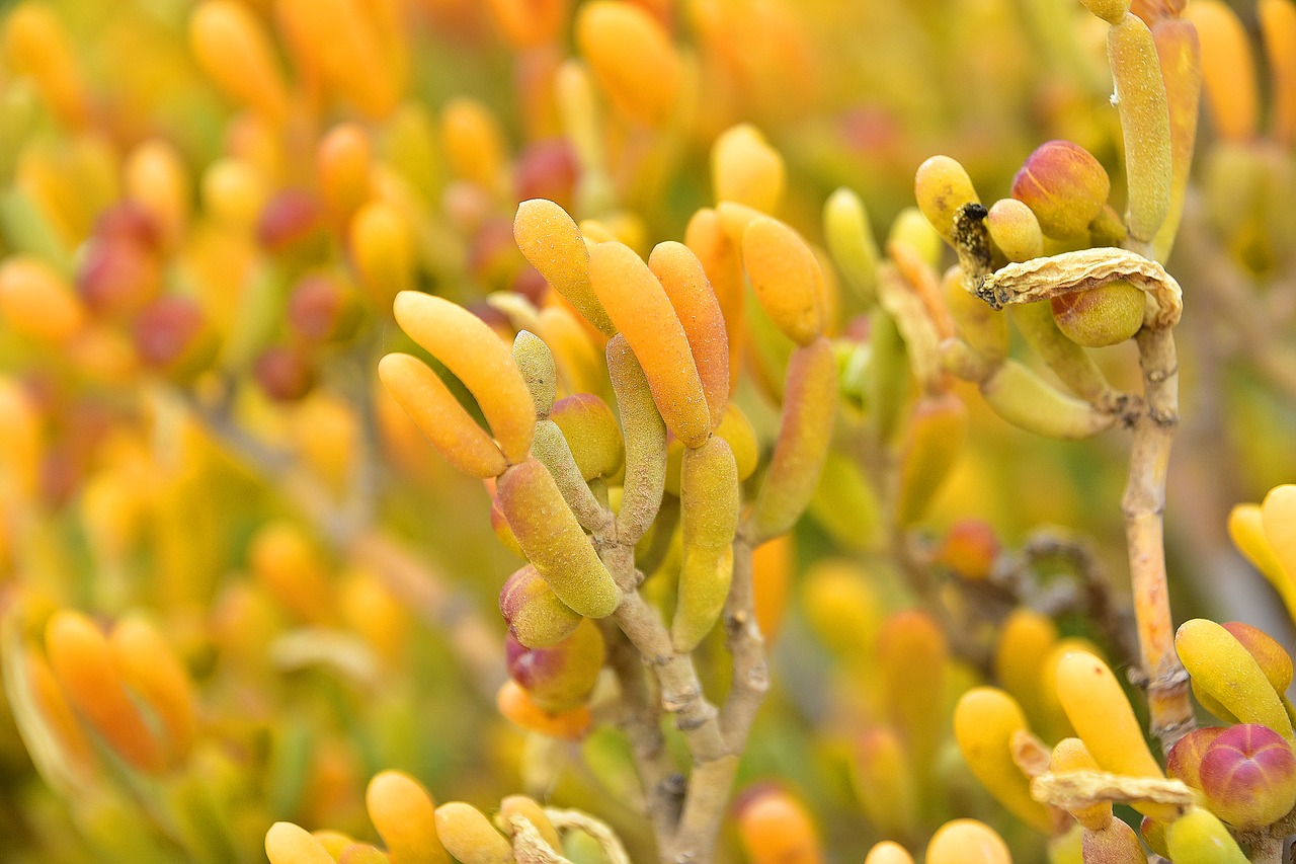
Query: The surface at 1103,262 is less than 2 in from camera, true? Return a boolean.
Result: false
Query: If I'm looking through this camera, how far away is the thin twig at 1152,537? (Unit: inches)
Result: 5.0 in
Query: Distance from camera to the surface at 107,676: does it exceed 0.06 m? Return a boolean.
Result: true
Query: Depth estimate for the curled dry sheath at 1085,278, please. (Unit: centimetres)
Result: 11.9 cm
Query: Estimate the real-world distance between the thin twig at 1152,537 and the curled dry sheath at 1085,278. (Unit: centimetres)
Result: 2.1 cm
